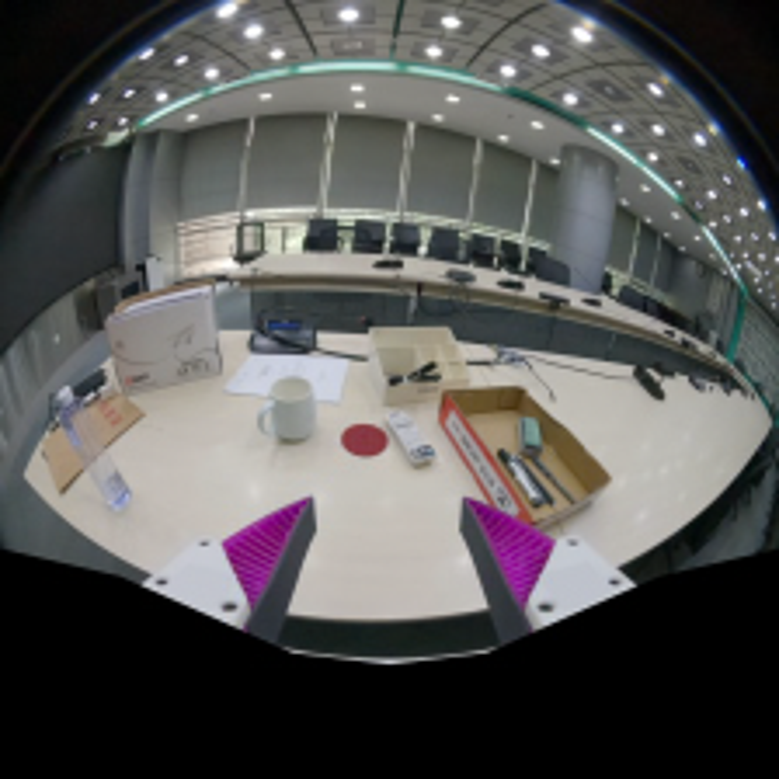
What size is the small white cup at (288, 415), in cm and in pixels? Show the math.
Physical span ≈ 11.1 cm
Edges: (279, 435), (305, 382)
Span in pixels = √((305 − 279)² + (435 − 382)²) = 59 px
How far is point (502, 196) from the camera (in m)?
4.891
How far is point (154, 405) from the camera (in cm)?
57.7
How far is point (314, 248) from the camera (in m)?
4.342
